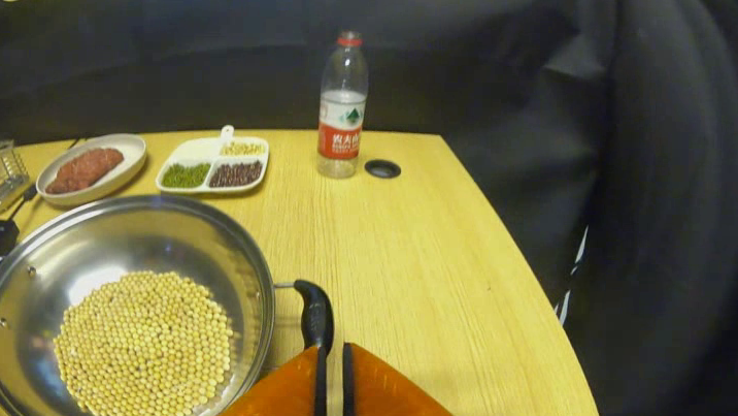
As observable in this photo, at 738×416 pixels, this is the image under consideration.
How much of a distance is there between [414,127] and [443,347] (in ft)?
1.56

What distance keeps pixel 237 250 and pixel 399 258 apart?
0.17 meters

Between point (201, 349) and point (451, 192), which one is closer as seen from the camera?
point (201, 349)

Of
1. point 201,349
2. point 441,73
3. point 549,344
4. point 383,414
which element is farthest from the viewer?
point 441,73

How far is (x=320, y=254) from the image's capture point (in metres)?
0.34

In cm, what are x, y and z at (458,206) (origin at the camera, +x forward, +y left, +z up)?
(43.6, -12.1, 0.2)

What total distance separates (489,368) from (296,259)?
0.22 m

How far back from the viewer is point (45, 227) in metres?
0.20

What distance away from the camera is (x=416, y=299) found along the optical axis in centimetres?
29.7

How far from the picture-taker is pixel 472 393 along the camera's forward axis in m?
0.21

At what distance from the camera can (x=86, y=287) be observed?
0.724 feet

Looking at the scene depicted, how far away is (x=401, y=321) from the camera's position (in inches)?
10.76

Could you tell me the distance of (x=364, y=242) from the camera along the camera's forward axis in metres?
0.36

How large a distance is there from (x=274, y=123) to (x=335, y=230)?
0.33 metres

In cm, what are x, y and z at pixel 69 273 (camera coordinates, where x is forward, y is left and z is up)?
(21.6, 28.7, -7.1)

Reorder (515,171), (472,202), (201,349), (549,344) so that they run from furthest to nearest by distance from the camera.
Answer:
(515,171) > (472,202) > (549,344) > (201,349)

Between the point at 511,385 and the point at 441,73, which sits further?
the point at 441,73

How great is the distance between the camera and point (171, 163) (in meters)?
0.44

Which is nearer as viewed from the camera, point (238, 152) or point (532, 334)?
point (532, 334)

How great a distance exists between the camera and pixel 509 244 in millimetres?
378

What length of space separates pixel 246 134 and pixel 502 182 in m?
0.52

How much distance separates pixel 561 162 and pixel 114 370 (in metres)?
0.77

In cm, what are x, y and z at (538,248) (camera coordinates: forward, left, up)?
(67.7, -38.8, -10.0)
